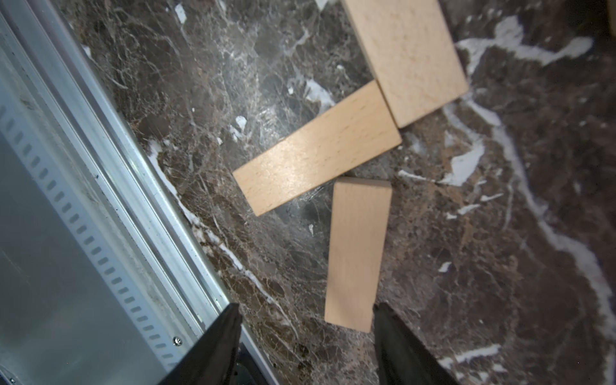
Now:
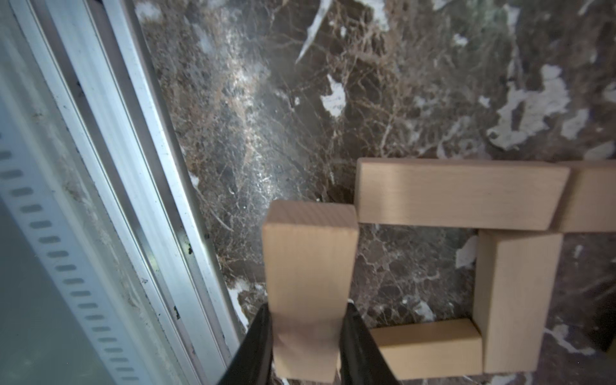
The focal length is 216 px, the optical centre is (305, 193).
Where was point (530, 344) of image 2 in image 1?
[438, 48]
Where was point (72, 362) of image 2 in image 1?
[80, 278]
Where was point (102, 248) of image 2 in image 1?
[60, 151]
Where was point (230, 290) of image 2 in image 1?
[149, 156]
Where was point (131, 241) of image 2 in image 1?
[73, 136]
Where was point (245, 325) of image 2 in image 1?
[175, 194]
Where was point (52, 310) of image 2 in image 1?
[54, 228]
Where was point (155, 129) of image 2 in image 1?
[50, 16]
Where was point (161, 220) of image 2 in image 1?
[83, 104]
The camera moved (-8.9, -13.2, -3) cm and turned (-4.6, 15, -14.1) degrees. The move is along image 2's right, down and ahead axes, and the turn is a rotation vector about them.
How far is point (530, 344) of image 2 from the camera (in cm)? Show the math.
In image 1: (438, 48)
Lens distortion: small, but non-square pixels can throw off triangulation
Depth by eye ≈ 12.5 cm
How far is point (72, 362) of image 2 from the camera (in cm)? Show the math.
In image 1: (80, 278)
Lens distortion: small, but non-square pixels can throw off triangulation
Depth by eye ≈ 18.2 cm
